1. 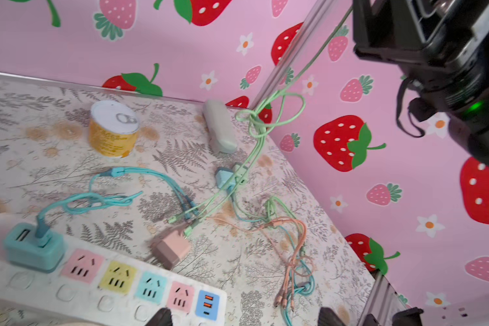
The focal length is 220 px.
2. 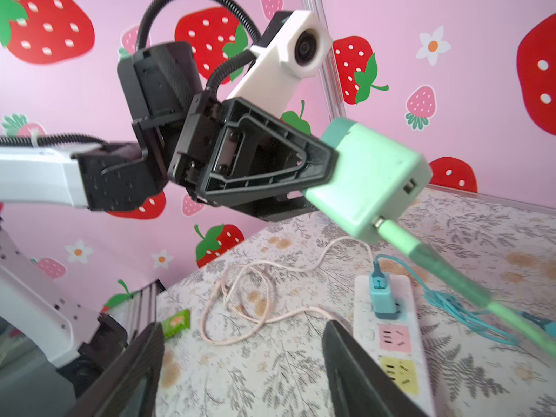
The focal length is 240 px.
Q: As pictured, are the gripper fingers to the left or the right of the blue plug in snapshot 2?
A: Left
